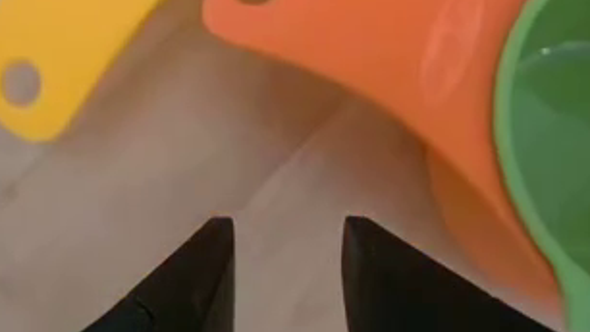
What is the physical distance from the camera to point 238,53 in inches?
6.86

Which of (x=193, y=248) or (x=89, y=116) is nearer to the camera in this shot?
(x=193, y=248)

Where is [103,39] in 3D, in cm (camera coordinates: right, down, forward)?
(-4.3, -2.8, 13.6)

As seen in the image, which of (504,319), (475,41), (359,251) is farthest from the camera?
(475,41)

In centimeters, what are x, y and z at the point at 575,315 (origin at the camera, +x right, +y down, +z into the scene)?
(5.0, 2.7, 12.0)

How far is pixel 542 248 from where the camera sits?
121mm

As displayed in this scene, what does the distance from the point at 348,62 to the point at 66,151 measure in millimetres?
83

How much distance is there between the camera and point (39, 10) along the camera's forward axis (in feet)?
0.451

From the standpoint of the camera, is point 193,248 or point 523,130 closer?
point 193,248

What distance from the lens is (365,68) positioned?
129mm

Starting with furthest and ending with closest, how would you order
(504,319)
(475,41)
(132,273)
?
(132,273) → (475,41) → (504,319)

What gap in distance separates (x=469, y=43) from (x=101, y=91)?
97 mm

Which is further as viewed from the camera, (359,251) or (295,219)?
(295,219)

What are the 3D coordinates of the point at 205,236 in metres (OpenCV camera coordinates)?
(-0.014, 0.011, 0.096)

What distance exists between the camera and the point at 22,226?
0.528 ft

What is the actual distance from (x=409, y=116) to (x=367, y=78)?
1.2cm

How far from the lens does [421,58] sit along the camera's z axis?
0.129 metres

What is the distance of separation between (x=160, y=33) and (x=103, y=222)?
0.055 metres

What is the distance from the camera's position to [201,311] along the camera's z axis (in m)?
0.070

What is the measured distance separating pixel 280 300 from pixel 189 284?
0.304 feet

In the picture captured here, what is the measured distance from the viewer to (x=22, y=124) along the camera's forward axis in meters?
0.141

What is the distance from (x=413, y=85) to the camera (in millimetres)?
128
